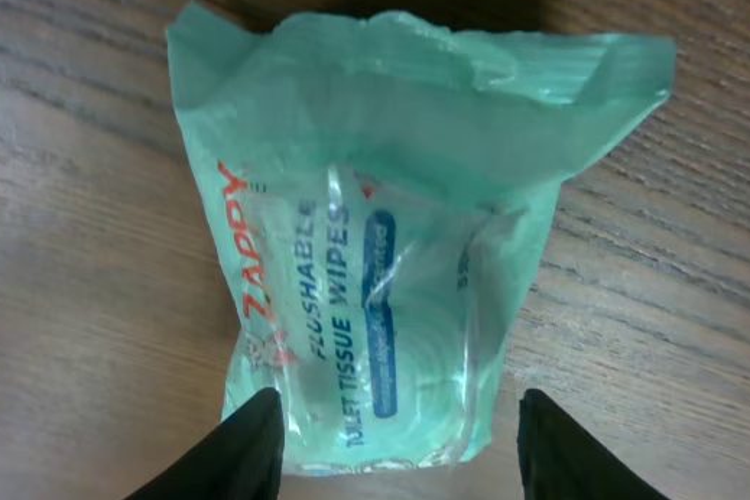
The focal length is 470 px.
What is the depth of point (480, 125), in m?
0.084
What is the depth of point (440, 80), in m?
0.084
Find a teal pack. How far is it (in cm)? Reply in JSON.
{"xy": [390, 135], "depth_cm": 8.1}
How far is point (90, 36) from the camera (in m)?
0.095
